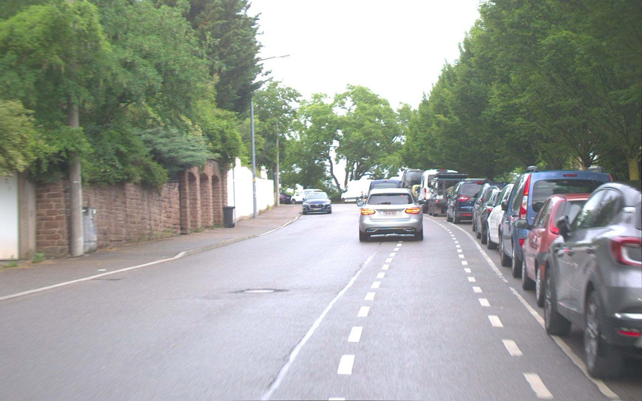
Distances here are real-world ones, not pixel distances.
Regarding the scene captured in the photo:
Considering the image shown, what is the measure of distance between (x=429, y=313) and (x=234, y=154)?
3746 centimetres

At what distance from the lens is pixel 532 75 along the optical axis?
25.8m

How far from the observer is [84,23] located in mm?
25625

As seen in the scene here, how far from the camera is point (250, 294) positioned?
16407mm

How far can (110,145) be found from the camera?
98.1 ft

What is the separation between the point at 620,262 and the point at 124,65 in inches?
799

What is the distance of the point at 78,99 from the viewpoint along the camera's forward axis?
27.3 meters

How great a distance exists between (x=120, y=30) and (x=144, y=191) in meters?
5.67

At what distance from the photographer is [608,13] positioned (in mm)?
17025

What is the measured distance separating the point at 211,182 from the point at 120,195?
15957 mm

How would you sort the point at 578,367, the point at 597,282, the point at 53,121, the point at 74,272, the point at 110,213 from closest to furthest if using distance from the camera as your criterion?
the point at 597,282 < the point at 578,367 < the point at 74,272 < the point at 53,121 < the point at 110,213

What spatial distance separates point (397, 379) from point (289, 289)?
8015 mm

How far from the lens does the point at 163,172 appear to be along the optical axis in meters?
34.7

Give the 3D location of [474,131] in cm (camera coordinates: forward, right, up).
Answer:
(5810, 792, 330)

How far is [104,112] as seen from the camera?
31281 mm

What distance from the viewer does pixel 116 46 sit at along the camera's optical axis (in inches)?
1085

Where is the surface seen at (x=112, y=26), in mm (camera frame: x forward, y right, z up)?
(29935, -5396, 4419)

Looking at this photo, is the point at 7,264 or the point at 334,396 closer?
the point at 334,396

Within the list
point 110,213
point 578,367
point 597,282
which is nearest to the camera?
point 597,282

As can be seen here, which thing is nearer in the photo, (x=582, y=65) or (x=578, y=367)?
(x=578, y=367)

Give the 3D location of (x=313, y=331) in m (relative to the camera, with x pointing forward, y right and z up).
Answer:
(11.90, -0.05, -1.39)

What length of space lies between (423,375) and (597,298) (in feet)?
5.06
